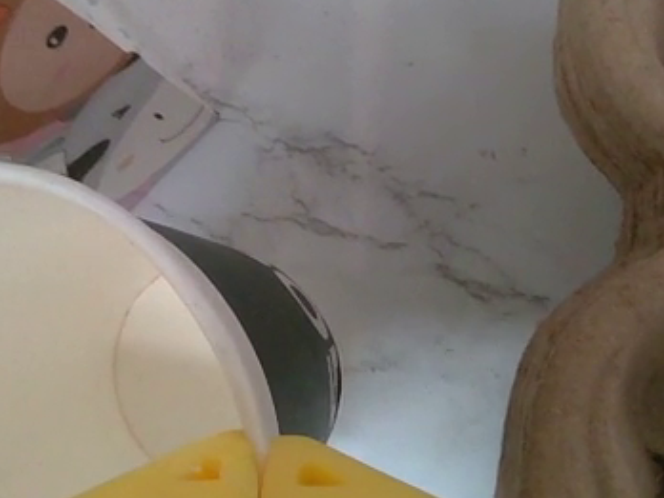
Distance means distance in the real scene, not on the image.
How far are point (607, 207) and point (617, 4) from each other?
8.8 cm

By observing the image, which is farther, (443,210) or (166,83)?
(443,210)

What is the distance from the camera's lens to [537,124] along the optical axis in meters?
0.208

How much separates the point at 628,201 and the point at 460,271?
5.9 cm

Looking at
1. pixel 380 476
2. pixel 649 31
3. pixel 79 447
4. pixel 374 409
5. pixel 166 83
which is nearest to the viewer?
pixel 380 476

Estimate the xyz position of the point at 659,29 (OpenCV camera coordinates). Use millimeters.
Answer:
(56, -38, 132)

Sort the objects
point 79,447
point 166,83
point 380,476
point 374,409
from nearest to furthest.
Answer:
point 380,476 → point 79,447 → point 166,83 → point 374,409

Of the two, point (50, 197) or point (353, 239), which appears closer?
point (50, 197)

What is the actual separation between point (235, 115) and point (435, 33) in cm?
6.3

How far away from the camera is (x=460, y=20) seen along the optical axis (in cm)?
21.4

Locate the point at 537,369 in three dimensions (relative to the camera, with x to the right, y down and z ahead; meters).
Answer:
(0.034, 0.020, 0.133)

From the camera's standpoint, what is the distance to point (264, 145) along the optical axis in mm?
221

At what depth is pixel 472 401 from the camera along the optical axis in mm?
206

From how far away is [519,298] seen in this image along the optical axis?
20.6 centimetres

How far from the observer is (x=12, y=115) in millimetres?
147

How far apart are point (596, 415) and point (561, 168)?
97 millimetres

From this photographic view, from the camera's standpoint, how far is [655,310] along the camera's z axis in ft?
0.404

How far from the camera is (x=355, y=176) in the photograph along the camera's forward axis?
216mm

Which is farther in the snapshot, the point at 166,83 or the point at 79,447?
the point at 166,83

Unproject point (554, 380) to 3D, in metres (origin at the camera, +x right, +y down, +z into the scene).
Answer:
(0.035, 0.021, 0.125)

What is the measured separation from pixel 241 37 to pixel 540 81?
8.8cm

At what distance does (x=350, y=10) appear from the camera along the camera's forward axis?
0.220 meters
